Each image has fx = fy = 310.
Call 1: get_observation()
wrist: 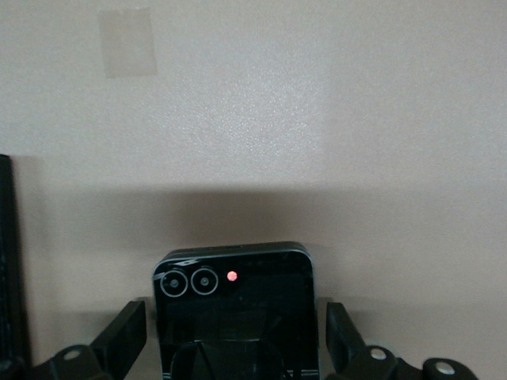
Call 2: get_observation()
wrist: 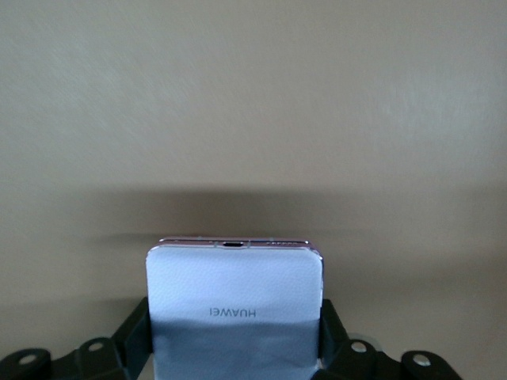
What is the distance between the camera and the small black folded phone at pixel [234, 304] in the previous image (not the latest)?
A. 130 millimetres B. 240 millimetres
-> A
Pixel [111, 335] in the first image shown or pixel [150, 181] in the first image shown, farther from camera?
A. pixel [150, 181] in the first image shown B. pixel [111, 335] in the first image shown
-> A
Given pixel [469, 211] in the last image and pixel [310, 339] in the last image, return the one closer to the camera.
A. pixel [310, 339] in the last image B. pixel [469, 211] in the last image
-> A
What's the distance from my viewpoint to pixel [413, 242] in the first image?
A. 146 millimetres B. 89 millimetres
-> A
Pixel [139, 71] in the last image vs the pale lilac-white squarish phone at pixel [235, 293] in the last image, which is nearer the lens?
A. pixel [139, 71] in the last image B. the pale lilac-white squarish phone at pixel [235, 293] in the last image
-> B
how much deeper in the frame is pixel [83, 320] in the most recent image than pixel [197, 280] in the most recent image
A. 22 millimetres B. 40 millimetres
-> B
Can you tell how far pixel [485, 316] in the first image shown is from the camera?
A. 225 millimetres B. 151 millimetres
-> B
